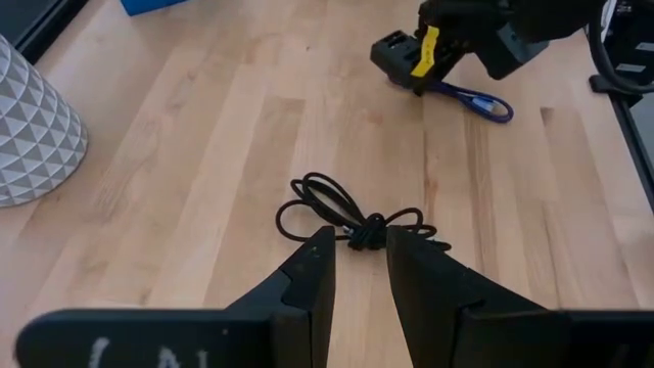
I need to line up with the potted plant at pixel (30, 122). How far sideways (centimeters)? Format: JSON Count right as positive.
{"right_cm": -27.0}
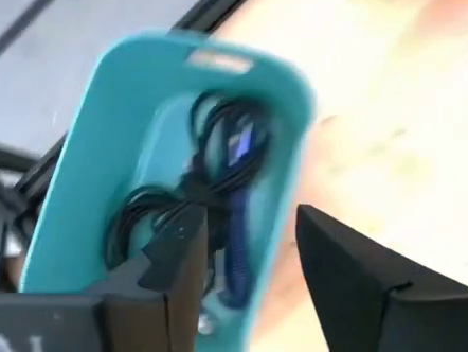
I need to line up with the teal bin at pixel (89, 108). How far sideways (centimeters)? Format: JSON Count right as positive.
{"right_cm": -10.3}
